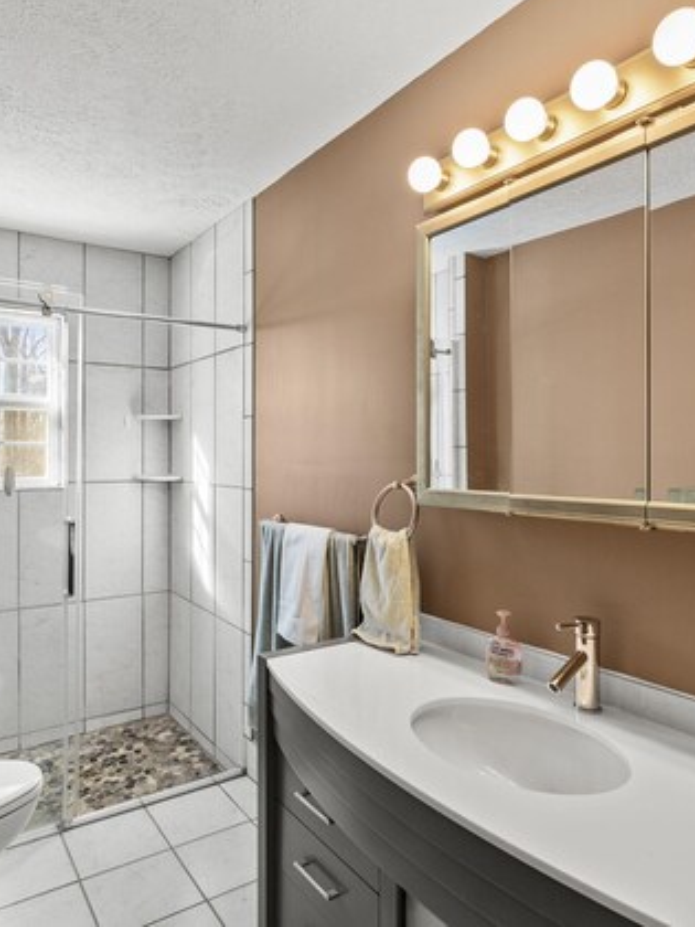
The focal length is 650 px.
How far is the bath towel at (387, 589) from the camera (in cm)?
166.4
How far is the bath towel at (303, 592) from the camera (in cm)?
192.9
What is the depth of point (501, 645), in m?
1.407
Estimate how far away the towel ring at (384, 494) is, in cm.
175.5
